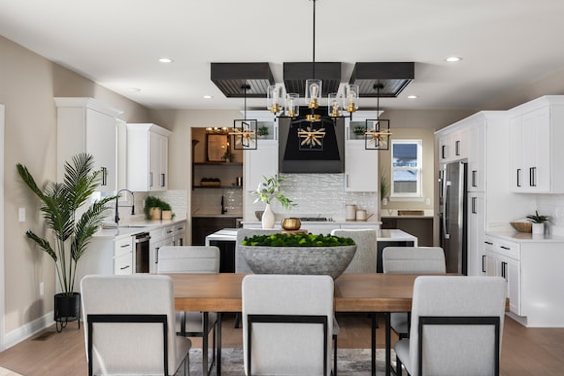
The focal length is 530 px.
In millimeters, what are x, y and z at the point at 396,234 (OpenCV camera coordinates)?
(1283, 522, 5867)

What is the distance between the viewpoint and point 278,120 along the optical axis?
8.25m

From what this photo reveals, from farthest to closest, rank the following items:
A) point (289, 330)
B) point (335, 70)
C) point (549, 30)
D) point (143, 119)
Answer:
point (143, 119) > point (335, 70) > point (549, 30) > point (289, 330)

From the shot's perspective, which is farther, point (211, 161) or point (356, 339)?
point (211, 161)

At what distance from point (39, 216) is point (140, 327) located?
286 cm

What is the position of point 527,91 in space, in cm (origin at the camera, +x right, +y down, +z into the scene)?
(296, -116, 630)

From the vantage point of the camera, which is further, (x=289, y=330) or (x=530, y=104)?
(x=530, y=104)

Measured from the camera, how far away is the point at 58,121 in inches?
211

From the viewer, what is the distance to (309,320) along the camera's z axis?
2559 mm

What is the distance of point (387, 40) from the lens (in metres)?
4.55

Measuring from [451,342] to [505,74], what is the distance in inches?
162

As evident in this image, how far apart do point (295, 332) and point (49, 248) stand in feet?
10.4

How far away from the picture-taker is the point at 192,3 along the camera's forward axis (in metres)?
3.69

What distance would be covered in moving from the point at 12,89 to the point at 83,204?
139cm

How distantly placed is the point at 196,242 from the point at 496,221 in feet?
16.4

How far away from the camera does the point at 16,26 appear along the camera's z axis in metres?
4.18

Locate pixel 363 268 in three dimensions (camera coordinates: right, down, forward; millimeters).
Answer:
(760, 751, 4882)

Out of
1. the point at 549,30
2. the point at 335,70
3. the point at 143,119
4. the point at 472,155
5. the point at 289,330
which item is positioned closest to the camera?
the point at 289,330

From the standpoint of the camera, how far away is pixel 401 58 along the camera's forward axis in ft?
16.9

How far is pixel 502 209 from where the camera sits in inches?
238

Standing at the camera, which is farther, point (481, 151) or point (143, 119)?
point (143, 119)

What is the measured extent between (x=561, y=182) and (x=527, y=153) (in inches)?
22.2

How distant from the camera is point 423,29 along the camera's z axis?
13.8 ft
